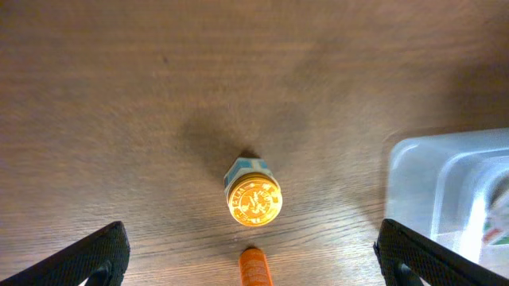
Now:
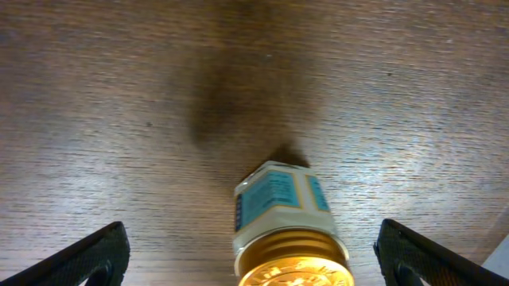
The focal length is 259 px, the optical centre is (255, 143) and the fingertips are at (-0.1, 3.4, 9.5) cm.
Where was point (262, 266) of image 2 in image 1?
[238, 188]
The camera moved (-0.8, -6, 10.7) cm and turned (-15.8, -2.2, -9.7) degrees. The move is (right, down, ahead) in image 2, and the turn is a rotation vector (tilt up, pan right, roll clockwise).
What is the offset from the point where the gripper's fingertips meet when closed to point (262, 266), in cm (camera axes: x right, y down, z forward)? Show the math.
In image 1: (238, 188)
Lens distortion: small
Without the rotation = (238, 188) rotated by (15.8, 2.2, 9.7) degrees = (247, 114)
Parallax in y = 114 - 266 = -152 px
Pixels from centre = 114 - 143 = -29 px
Depth = (focal length · move down - pixels from centre · move ahead) / parallax = (259 · (-6) - (-29) · 10.7) / (-152) = (-1554 - (-310.3)) / (-152) = -1243.7 / (-152) = 8.2 cm
Right of the camera = (x - centre x) · depth / focal length = (262 - 255) · 8.2 / 259 = 0.2 cm
Down from the camera = (y - centre y) · depth / focal length = (266 - 143) · 8.2 / 259 = 3.9 cm
From the fingertips = (right, down, depth) - fingertips = (0.2, 3.9, 8.2) - (-0.1, 3.4, 9.5) = (0.3, 0.5, -1.3) cm
Would closing now pinch that exact spot? yes
